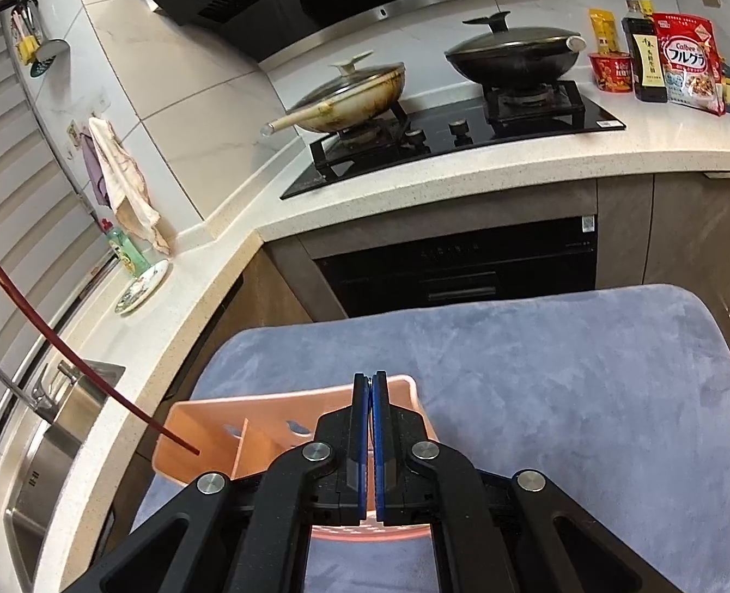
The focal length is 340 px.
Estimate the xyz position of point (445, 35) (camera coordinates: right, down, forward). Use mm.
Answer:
(235, -782, 764)

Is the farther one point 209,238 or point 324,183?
point 209,238

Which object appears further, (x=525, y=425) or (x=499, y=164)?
(x=499, y=164)

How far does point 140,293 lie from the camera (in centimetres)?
74.6

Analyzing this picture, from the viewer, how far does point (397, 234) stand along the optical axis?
638 millimetres

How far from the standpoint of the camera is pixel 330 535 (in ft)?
0.778

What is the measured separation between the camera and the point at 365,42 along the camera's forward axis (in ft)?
2.747

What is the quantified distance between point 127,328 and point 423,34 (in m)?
1.126

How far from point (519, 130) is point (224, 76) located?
83.3cm

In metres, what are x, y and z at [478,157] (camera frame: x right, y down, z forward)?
(0.198, -0.245, 0.533)

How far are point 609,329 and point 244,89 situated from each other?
3.630ft

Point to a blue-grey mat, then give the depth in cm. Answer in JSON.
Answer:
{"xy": [559, 371], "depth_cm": 27.4}

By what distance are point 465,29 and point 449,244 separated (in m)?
0.712

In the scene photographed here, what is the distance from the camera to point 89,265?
810 millimetres

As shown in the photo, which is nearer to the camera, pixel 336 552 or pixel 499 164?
pixel 336 552

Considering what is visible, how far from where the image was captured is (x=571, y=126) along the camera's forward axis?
1.598ft

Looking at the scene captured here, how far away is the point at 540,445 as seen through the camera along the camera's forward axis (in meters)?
0.233

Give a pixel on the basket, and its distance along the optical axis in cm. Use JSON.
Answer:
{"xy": [271, 419], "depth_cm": 21.1}

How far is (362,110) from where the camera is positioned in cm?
67.4
